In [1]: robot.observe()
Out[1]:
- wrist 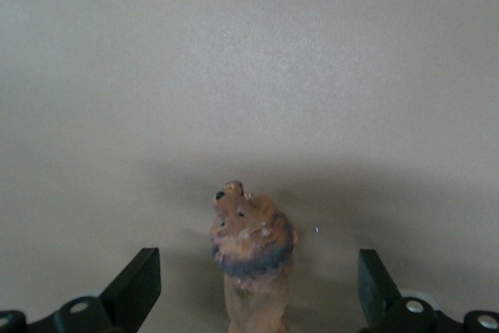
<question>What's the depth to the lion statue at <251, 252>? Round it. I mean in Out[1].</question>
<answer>Around 5 inches</answer>
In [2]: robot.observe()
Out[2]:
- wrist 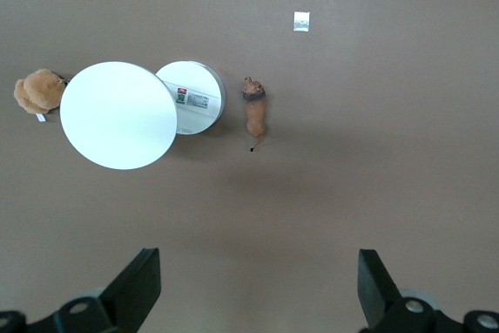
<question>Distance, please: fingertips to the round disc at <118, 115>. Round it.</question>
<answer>Around 10 inches</answer>
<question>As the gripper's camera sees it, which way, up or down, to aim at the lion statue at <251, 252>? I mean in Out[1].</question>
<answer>Up</answer>
